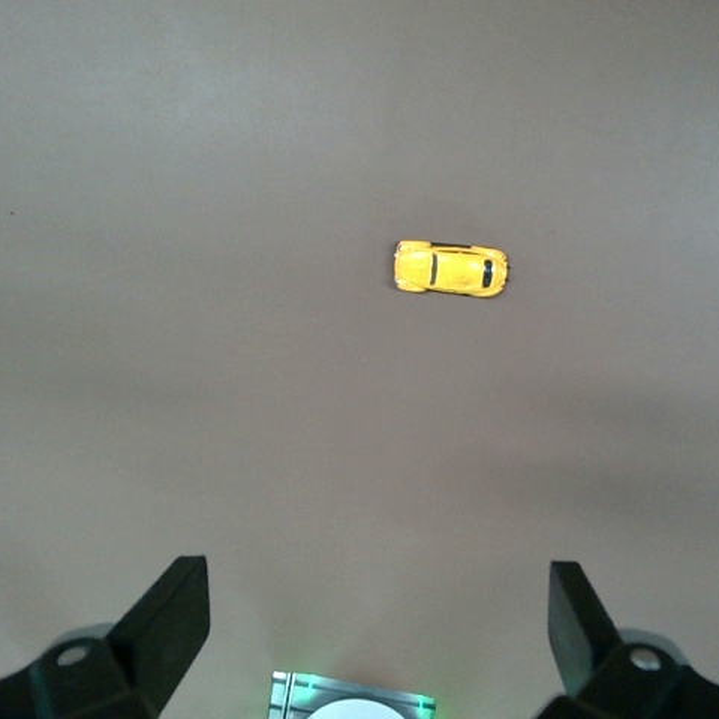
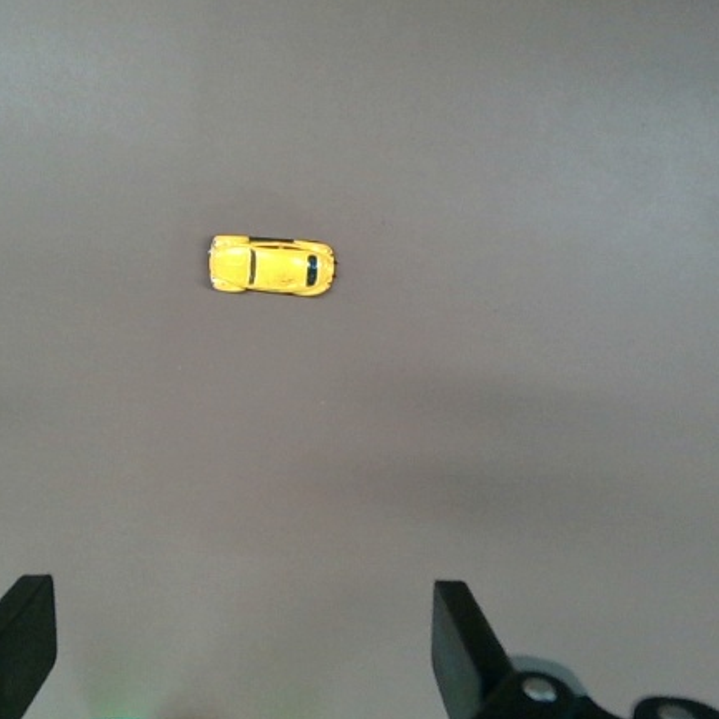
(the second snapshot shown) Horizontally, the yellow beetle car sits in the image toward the left.
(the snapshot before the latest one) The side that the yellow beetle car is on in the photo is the right.
